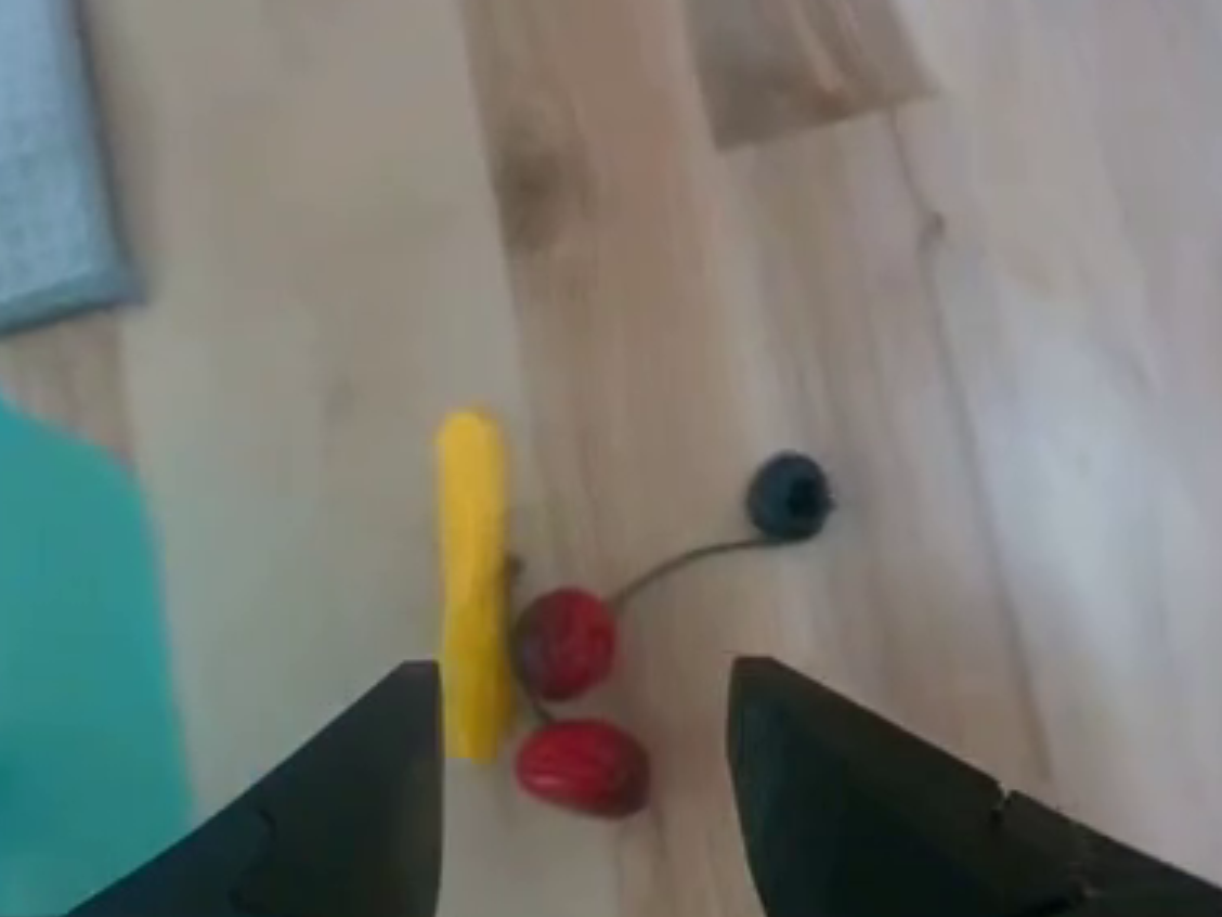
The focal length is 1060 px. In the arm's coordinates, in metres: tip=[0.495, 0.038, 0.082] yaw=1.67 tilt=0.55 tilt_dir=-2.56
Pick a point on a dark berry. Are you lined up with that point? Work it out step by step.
Dark berry: at (791, 502)
Going straight down, the gripper lands at: (674, 674)
Offset right in the image ~ 0.022 m
Offset up in the image ~ 0.030 m
Image right, in the arm's axes = (cos(yaw), sin(yaw)) = (cos(1.67), sin(1.67)) = (-0.099, 0.995)
Image up, in the arm's axes = (-sin(yaw), cos(yaw)) = (-0.995, -0.099)
Move = offset right * image right + offset up * image up = 0.022 * (-0.099, 0.995) + 0.030 * (-0.995, -0.099) = (-0.032, 0.019) m
Goal = tip + move = (0.495, 0.038) + (-0.032, 0.019) = (0.463, 0.057) m
Length of the move = sqrt((-0.032)**2 + 0.019**2) = 0.037 m
Lined up (within 0.02 m)? 0.037 >= 0.02, so no
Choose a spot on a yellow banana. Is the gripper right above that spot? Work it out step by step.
Yellow banana: at (469, 622)
Going straight down, the gripper lands at: (674, 674)
Offset right in the image ~ -0.035 m
Offset up in the image ~ 0.010 m
Image right, in the arm's axes = (cos(yaw), sin(yaw)) = (cos(1.67), sin(1.67)) = (-0.099, 0.995)
Image up, in the arm's axes = (-sin(yaw), cos(yaw)) = (-0.995, -0.099)
Move = offset right * image right + offset up * image up = -0.035 * (-0.099, 0.995) + 0.010 * (-0.995, -0.099) = (-0.006, -0.036) m
Goal = tip + move = (0.495, 0.038) + (-0.006, -0.036) = (0.489, 0.002) m
Length of the move = sqrt((-0.006)**2 + (-0.036)**2) = 0.036 m
Lined up (within 0.02 m)? 0.036 >= 0.02, so no
